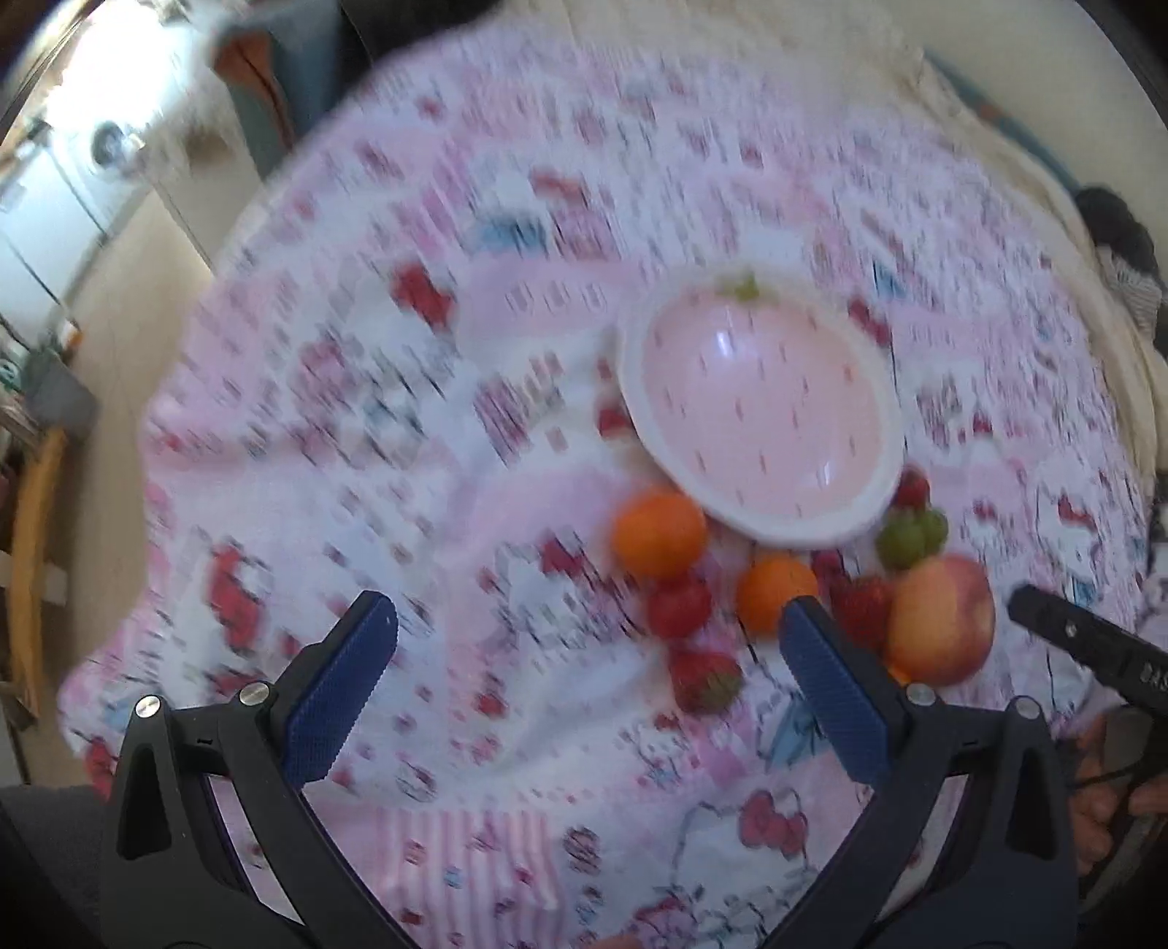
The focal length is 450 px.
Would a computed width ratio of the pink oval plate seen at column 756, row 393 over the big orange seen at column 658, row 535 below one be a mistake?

yes

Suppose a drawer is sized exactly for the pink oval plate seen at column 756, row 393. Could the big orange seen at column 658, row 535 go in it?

yes

